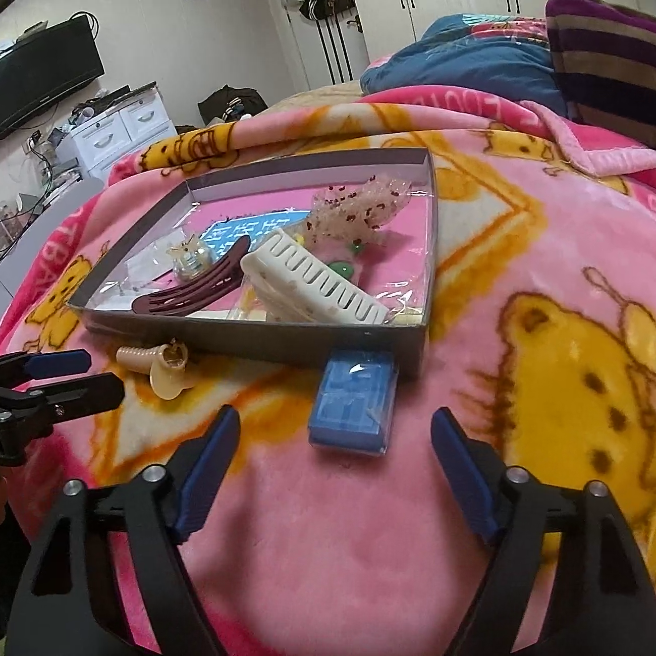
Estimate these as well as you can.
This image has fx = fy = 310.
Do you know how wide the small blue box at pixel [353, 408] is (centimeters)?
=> Looks like 3.1 centimeters.
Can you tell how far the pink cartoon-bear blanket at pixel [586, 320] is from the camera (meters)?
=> Its depth is about 0.141 meters.
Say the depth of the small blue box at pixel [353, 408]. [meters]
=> Roughly 0.119 meters from the viewpoint.
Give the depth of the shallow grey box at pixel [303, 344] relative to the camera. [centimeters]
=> It's about 14.4 centimeters away.
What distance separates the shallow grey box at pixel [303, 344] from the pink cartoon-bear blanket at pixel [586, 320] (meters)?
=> Straight line: 0.165 meters.
